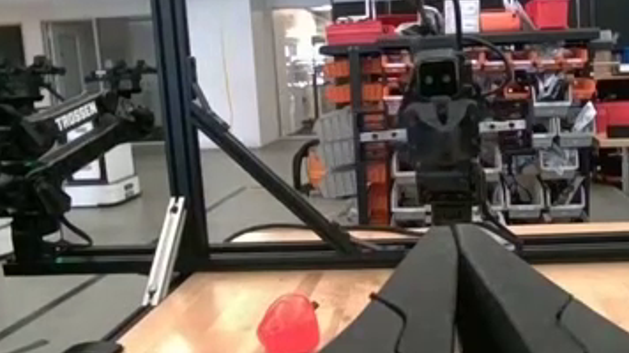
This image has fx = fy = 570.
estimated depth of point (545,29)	2.21 m
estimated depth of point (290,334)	0.57 m
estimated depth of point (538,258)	0.78 m
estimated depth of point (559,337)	0.06 m
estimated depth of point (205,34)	5.23 m
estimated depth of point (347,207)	3.00 m
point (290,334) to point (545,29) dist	2.05 m
